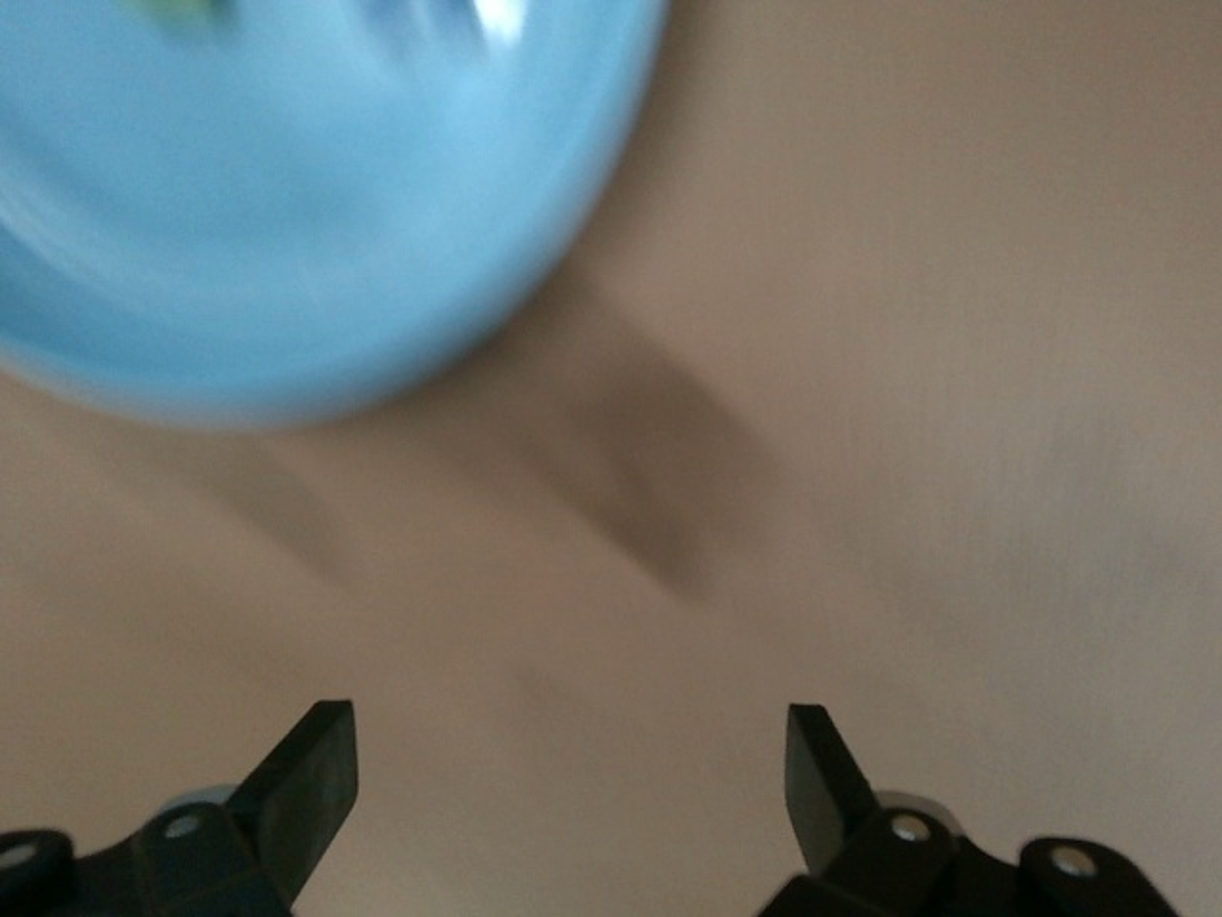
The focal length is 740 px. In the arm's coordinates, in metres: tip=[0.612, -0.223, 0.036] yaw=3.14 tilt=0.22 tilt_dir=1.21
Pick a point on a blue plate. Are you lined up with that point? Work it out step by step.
Blue plate: at (277, 205)
Going straight down, the gripper lands at: (592, 641)
Offset right in the picture ≈ -0.069 m
Offset up in the picture ≈ 0.117 m
Picture right, in the arm's axes = (cos(yaw), sin(yaw)) = (cos(3.14), sin(3.14)) = (-1.000, 0.002)
Picture up, in the arm's axes = (-sin(yaw), cos(yaw)) = (-0.002, -1.000)
Move = offset right * picture right + offset up * picture up = -0.069 * (-1.000, 0.002) + 0.117 * (-0.002, -1.000) = (0.069, -0.117) m
New position = tip + move = (0.612, -0.223) + (0.069, -0.117) = (0.681, -0.340) m
Distance to move = sqrt(0.069^2 + (-0.117)^2) = 0.136 m
Lined up (within 0.02 m)? 0.136 >= 0.02, so no
